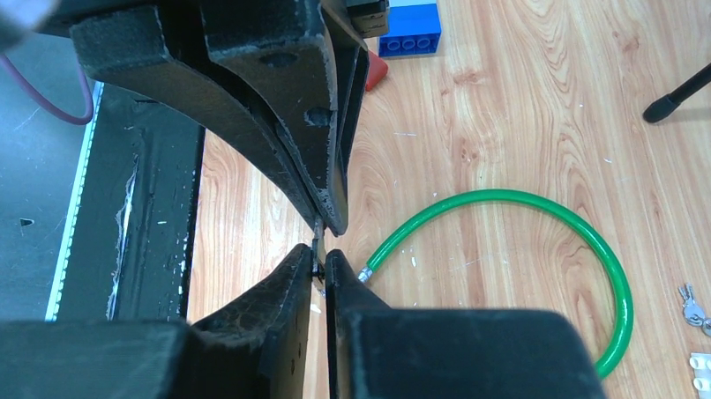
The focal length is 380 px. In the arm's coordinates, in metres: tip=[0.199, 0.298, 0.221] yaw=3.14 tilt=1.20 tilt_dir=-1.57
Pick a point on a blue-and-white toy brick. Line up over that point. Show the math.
Blue-and-white toy brick: at (413, 35)
Spot straight below the gripper: (332, 301)
Gap right in the image ≈ 0.088 m
Gap up in the image ≈ 0.269 m
Image right, in the arm's axes = (cos(yaw), sin(yaw)) = (cos(3.14), sin(3.14)) = (-1.000, 0.002)
Image up, in the arm's axes = (-sin(yaw), cos(yaw)) = (-0.002, -1.000)
Move = gap right * image right + gap up * image up = 0.088 * (-1.000, 0.002) + 0.269 * (-0.002, -1.000) = (-0.089, -0.269) m
New position = tip + move = (0.199, 0.298) + (-0.089, -0.269) = (0.110, 0.029) m
Length of the move = sqrt((-0.089)^2 + (-0.269)^2) = 0.283 m
Already lined up (within 0.02 m)? 0.283 >= 0.02, so no
